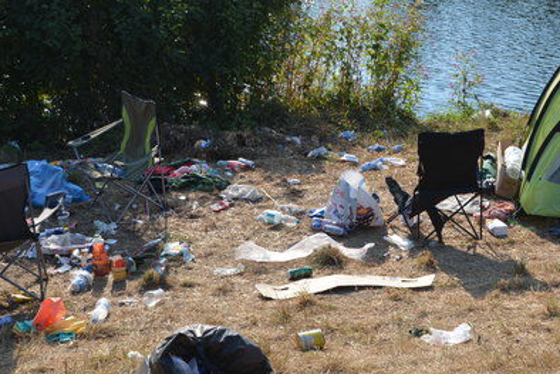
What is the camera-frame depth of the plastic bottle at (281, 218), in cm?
778.5
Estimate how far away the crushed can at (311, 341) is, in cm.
535.7
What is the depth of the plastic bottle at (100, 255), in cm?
664.5
